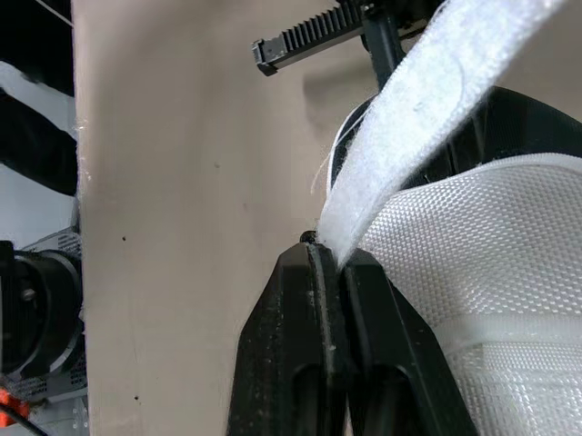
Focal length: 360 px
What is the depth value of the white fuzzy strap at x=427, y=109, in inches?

About 2.4 inches

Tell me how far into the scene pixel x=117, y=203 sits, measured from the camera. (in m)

About 0.177 meters

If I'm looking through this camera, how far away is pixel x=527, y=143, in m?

About 0.096 meters

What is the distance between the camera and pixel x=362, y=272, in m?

About 0.070 meters

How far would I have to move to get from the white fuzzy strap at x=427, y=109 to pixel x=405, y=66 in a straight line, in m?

About 0.010 meters

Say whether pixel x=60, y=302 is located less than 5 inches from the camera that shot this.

Nope

